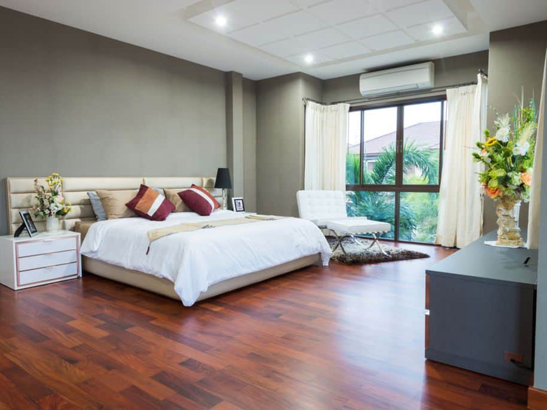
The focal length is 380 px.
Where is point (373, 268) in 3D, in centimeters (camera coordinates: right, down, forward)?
(114, 73, 434)

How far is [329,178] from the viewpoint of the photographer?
6.49 meters

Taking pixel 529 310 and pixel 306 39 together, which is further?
pixel 306 39

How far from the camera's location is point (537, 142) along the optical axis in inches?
84.4

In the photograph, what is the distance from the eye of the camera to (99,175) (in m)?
4.61

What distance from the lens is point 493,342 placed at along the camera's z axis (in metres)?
1.93

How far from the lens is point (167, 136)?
17.6ft

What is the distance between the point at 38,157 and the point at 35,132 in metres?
0.27

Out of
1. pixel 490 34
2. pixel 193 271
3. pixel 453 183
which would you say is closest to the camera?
pixel 193 271

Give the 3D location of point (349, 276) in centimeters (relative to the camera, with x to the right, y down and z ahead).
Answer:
(81, 76, 402)

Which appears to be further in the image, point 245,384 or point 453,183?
point 453,183

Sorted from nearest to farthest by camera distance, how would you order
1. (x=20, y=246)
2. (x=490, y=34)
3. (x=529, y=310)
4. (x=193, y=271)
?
(x=529, y=310)
(x=193, y=271)
(x=20, y=246)
(x=490, y=34)

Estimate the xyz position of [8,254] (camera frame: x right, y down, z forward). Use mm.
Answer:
(-2494, 465, 3562)

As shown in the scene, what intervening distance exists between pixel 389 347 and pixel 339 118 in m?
4.73

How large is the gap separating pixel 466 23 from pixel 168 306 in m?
4.40

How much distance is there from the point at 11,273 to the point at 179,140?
275 cm

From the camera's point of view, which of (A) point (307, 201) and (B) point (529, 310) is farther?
(A) point (307, 201)

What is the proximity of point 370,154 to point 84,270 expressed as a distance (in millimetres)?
4626

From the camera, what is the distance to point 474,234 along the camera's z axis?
5114mm

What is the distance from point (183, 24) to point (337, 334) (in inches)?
144

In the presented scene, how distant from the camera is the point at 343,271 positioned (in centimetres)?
424

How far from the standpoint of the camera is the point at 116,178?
183 inches

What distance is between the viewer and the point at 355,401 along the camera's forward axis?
5.77 ft
